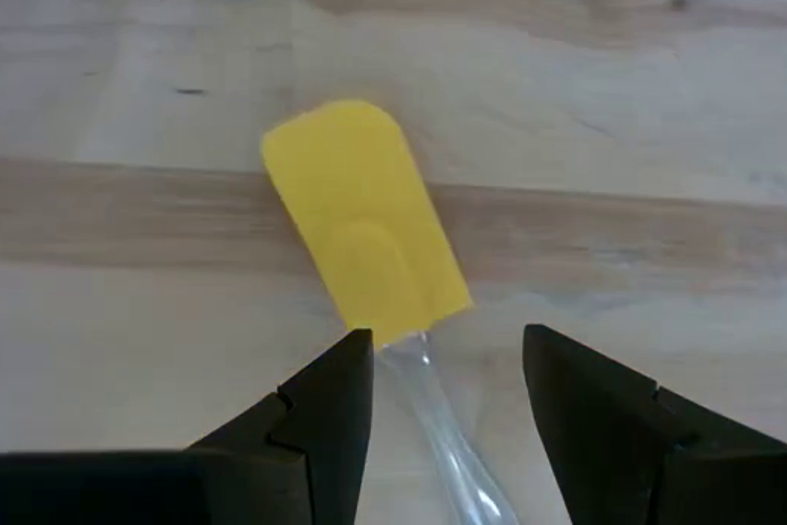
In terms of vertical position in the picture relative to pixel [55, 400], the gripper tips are further up.
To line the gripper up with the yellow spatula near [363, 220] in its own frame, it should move 1.9 cm to the left and 2.4 cm up.
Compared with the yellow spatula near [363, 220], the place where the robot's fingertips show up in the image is lower.
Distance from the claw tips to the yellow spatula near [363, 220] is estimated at 3.5 cm.
